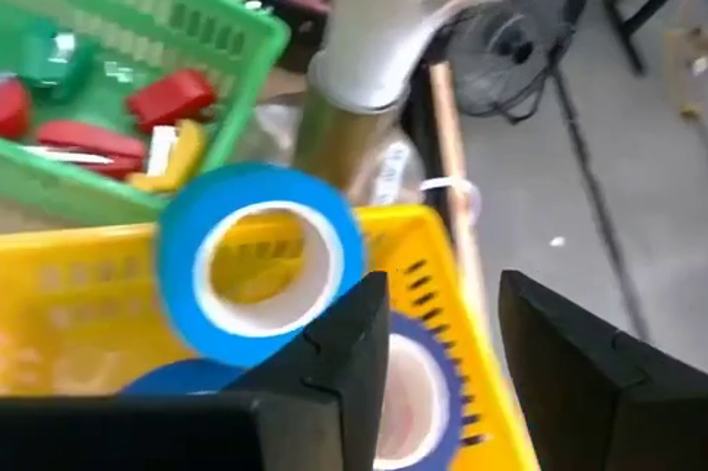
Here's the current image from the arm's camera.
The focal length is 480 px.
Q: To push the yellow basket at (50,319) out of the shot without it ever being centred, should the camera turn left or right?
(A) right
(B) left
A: A
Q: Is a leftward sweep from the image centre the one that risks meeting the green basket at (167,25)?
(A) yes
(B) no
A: A
